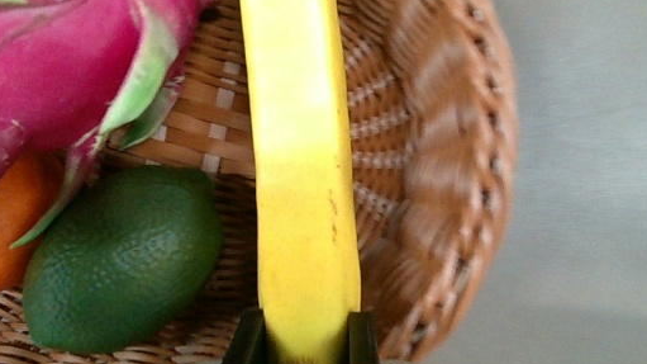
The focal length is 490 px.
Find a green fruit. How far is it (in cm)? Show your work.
Location: (122, 256)
Opposite edges: (25, 284), (221, 235)
Size in pixels = sqrt((221 - 25)^2 + (284 - 235)^2) = 202 px
True size ≈ 7.3 cm
Depth = focal length * true size / size in pixels = 490 * 7.3 / 202 = 17.7 cm
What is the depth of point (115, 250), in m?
0.177
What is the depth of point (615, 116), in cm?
23.6
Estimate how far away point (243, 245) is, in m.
0.227
